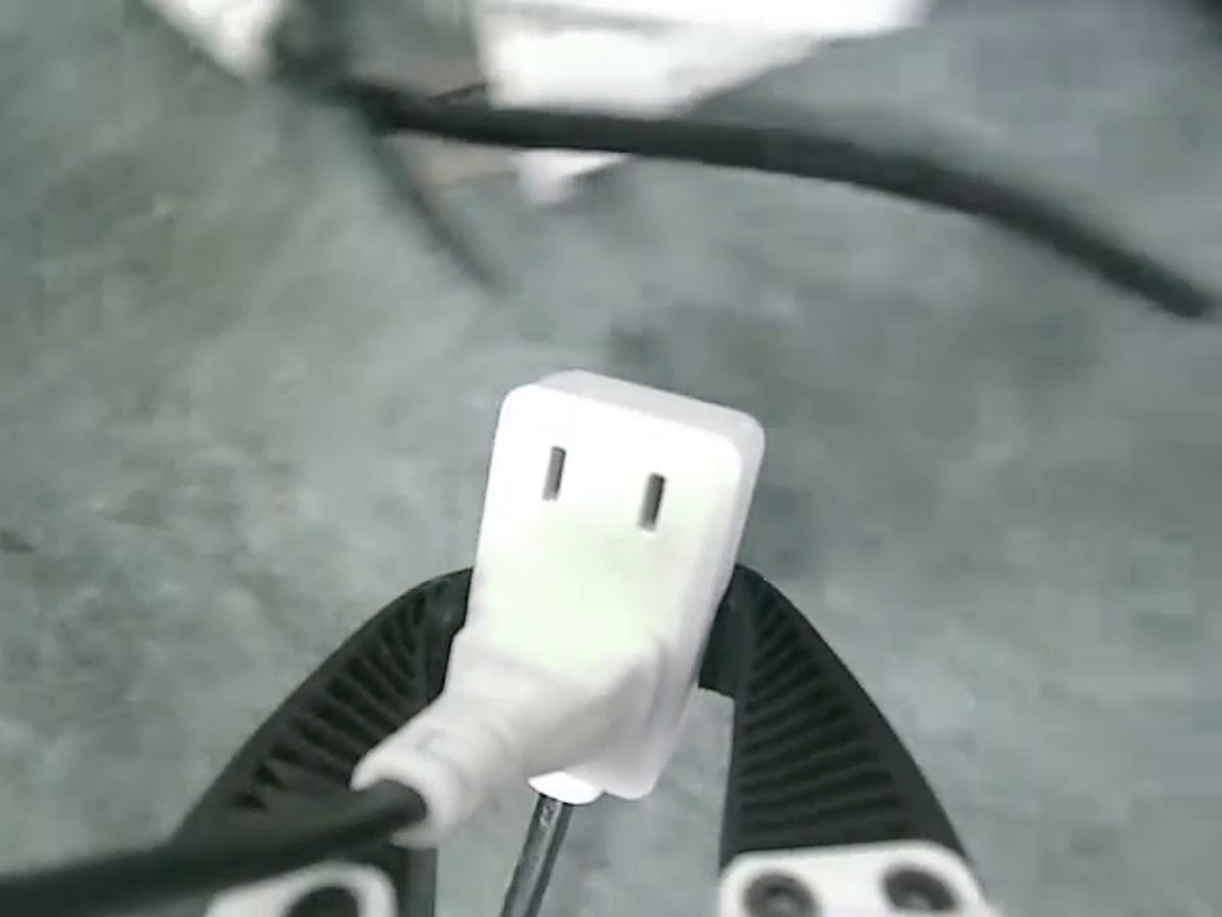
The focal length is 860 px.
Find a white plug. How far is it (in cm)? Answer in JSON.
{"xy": [621, 482], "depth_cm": 10.7}
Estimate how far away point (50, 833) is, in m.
0.159
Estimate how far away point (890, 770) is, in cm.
8.8
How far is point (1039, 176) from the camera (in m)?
0.121
